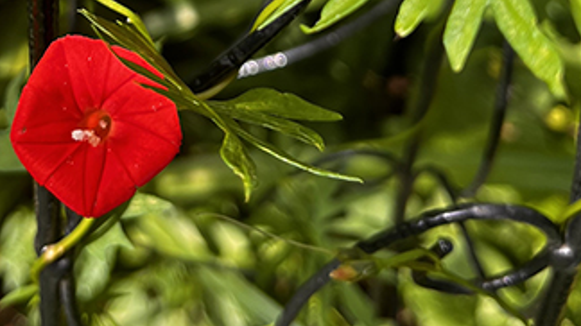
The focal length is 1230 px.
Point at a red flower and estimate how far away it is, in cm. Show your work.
Location: (92, 126)
Opposite edges: (60, 40), (122, 203)
Size in the image = sqrt((122 - 60)^2 + (203 - 40)^2) = 174 px
Real size: about 3.2 cm
Depth = focal length * real size / size in the image = 1230 * 3.2 / 174 = 22.6 cm
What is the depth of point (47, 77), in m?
0.218
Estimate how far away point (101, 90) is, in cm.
22.5
